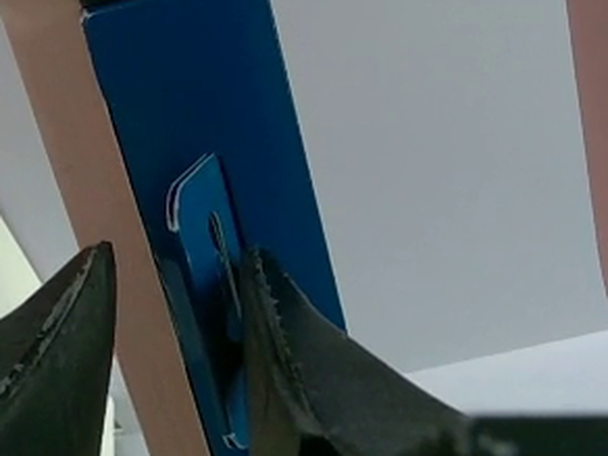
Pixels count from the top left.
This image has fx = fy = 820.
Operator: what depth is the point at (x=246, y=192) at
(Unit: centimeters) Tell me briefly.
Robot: The camera is separated from the point at (x=246, y=192) by 15.2cm.
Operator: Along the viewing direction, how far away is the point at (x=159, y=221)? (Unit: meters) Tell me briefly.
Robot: Measured from the camera, the point at (x=159, y=221) is 0.154m away.
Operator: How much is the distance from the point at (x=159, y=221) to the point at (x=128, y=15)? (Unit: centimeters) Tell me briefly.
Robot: As the crow flies, the point at (x=159, y=221) to the point at (x=128, y=15) is 3.9cm.
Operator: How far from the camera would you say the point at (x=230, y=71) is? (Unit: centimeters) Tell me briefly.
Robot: From the viewpoint of this photo, the point at (x=230, y=71) is 14.4cm away.
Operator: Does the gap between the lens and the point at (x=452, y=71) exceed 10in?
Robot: Yes
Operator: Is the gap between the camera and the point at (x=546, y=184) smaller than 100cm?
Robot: Yes
